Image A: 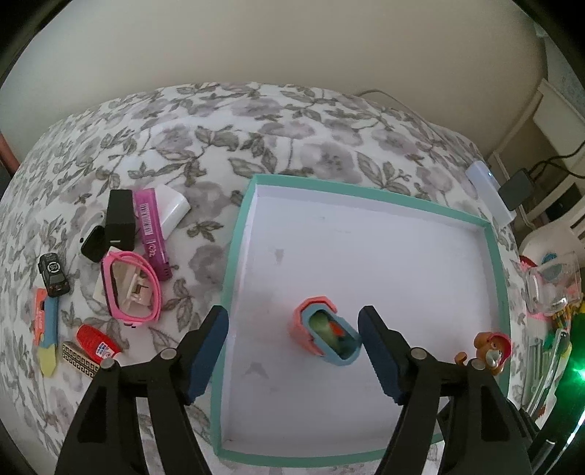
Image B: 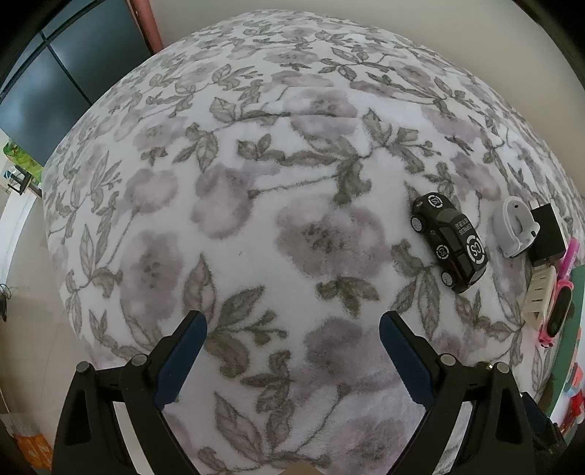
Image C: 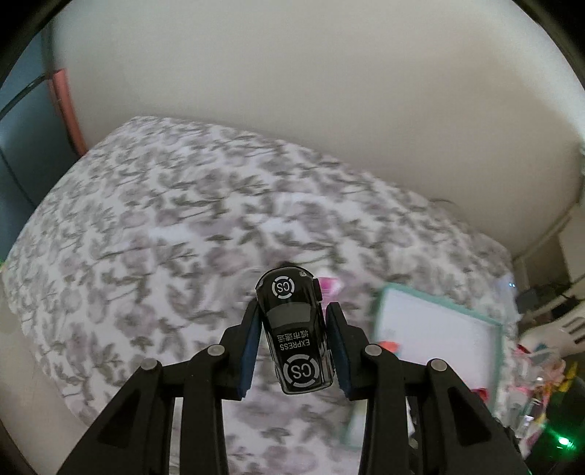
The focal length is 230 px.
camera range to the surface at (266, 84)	41.7 centimeters
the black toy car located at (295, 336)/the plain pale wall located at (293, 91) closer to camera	the black toy car
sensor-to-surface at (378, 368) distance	6.4 centimeters
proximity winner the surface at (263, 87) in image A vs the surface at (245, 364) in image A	the surface at (245, 364) in image A
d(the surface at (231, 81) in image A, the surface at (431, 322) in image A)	51.2 centimeters
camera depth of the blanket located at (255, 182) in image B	15.9 centimeters
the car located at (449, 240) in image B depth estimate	11.8 centimeters
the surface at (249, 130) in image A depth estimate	26.4 centimeters
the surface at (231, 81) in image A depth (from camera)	34.6 centimeters
